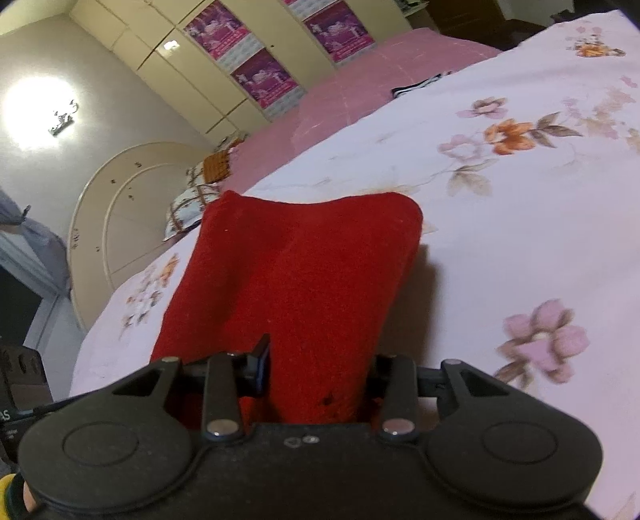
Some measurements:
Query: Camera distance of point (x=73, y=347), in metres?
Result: Approximately 1.038 metres.
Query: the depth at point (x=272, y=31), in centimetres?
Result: 177.3 centimetres.
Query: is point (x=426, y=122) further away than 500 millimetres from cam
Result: No
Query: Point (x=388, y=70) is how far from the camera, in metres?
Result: That's 1.095 metres.
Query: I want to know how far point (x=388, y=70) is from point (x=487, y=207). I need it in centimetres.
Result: Close to 126.0 centimetres.
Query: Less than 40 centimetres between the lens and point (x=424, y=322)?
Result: Yes
